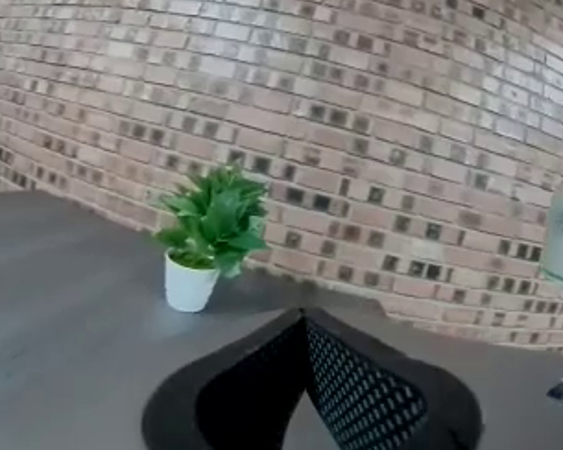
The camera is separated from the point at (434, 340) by 62.7 centimetres.
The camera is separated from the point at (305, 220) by 77.4 centimetres.
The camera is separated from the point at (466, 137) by 67.8 centimetres.
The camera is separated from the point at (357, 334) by 9.3 centimetres.
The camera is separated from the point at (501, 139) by 66.5 centimetres.
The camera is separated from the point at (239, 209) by 50.2 centimetres.
